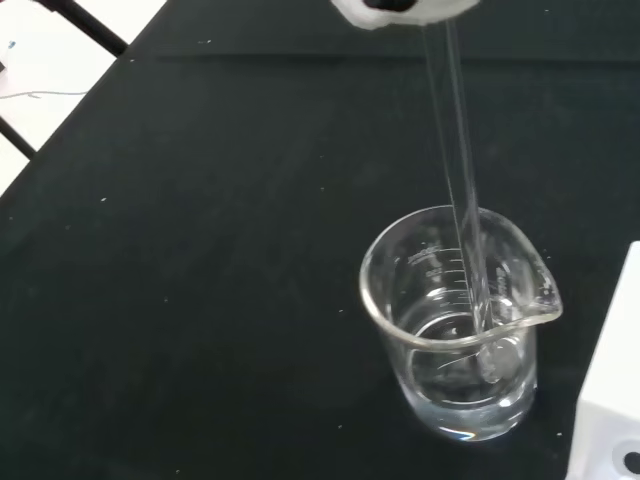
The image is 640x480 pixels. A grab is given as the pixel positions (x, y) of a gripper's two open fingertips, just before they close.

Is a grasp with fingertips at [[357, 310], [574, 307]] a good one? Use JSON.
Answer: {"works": true}

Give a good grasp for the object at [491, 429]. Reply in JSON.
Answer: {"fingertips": [[353, 326], [569, 294]]}

